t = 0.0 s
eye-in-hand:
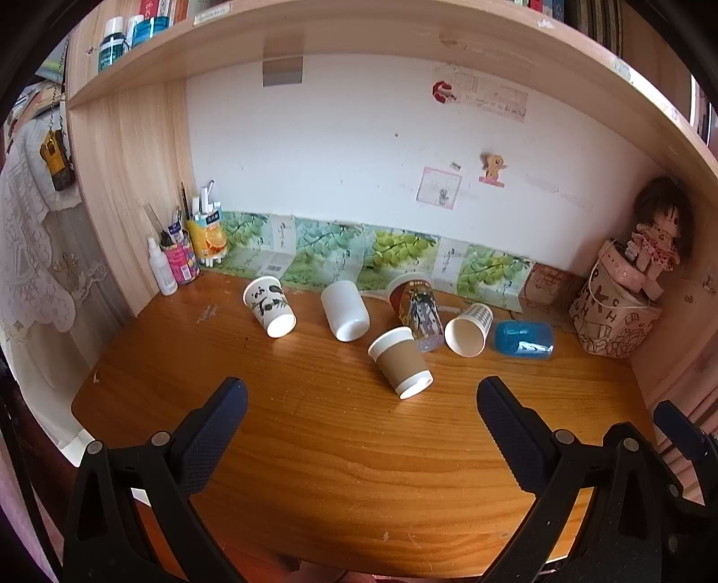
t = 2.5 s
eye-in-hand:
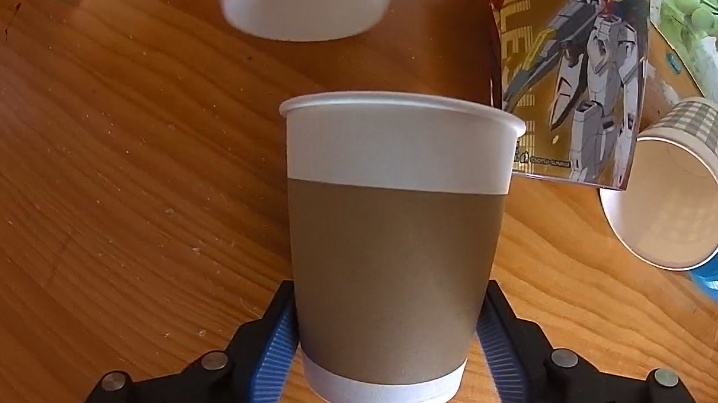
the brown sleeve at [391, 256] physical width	5.1 cm
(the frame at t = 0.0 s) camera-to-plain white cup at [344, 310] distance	43.5 cm
